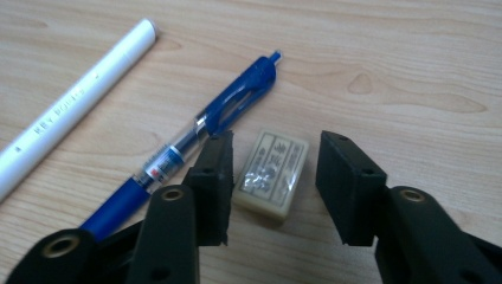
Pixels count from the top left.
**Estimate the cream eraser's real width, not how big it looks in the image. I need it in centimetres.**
around 2.1 centimeters

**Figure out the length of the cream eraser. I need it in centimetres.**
around 3.5 centimeters

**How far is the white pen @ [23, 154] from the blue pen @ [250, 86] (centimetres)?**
around 10.7 centimeters

